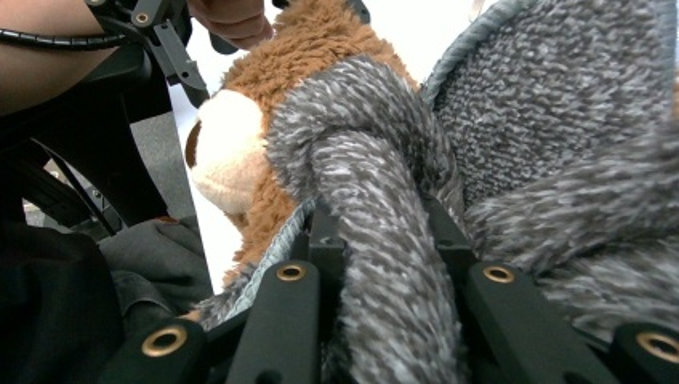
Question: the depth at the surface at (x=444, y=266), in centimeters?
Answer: 7.4 centimeters

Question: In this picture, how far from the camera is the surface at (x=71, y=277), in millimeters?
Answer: 248 millimeters

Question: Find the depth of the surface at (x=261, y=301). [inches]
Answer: 2.4 inches

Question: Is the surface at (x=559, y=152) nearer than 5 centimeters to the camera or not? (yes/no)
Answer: No

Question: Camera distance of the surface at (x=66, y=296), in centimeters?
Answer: 23.9 centimeters

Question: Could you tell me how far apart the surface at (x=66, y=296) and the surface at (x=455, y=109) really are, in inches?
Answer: 10.9 inches

